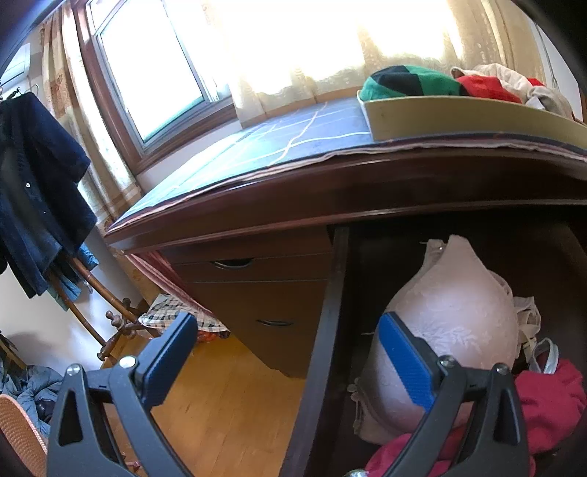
Operator: Who's farther from the camera here, point 251,62 or point 359,181? Tell me briefly.
Robot: Ranking point 251,62 and point 359,181 by depth, the farther comes out as point 251,62.
Operator: Estimate the camera's range to point 470,267. Round it. Tell me briefly.
Robot: The z-distance from the camera to point 470,267 is 12cm.
Operator: Compute the depth of point 429,330 in camera coordinates. Round it. Tell me briefly.
Robot: Looking through the camera, point 429,330 is about 10cm away.
Operator: Give me the depth of point 203,429. Round it. Tell me briefly.
Robot: In camera coordinates, point 203,429 has a depth of 62cm.
Operator: Give me the range from the camera to point 440,102. Round it. Tell me briefly.
Robot: Point 440,102 sits 10cm from the camera.
Operator: distance point 470,267 and point 359,181
Round it. Tell me briefly.
Robot: Point 359,181 lies at a distance from point 470,267 of about 10cm.
Operator: Distance of point 182,335 from the lens? Round it. Tell me briefly.
Robot: The distance from the camera to point 182,335 is 9cm.
Operator: Point 429,330 from point 440,102, distance? Round it. Tell me briefly.
Robot: Measured point to point, point 429,330 and point 440,102 are 15cm apart.
